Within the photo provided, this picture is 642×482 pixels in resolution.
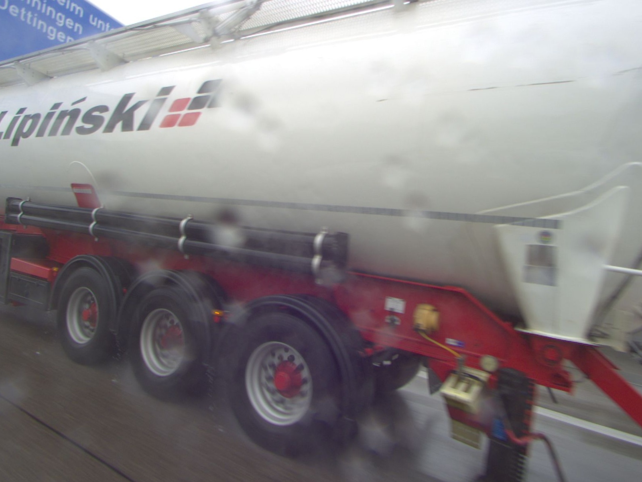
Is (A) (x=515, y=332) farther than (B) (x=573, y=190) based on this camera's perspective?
Yes

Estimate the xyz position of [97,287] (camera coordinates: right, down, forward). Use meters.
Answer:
(-2.43, 0.49, 4.20)

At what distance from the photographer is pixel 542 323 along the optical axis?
8.10 feet

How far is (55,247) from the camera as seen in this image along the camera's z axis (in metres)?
4.78

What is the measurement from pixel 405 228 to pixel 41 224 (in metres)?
4.66

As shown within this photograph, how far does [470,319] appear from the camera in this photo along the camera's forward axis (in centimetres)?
274

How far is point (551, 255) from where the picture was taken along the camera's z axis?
2297 millimetres

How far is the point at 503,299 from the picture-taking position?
2.56 m

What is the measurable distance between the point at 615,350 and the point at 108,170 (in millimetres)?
4586

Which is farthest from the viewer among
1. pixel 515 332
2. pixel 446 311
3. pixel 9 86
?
pixel 9 86

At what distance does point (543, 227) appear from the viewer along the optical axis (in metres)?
2.27

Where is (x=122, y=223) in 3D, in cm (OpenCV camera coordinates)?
(-213, -18, 418)

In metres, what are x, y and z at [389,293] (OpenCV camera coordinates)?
(0.49, 0.37, 2.86)

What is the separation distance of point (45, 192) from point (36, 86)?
166 centimetres

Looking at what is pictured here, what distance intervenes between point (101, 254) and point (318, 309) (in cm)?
322

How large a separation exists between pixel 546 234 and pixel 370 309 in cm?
122

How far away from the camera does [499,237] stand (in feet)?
7.90

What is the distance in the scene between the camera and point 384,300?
2.89m

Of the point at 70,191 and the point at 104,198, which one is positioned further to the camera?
the point at 70,191

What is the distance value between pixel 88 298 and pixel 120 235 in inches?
31.9

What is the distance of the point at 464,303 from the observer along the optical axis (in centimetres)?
272

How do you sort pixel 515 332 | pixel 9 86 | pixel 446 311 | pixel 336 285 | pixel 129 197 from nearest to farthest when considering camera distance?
pixel 515 332 < pixel 446 311 < pixel 336 285 < pixel 129 197 < pixel 9 86
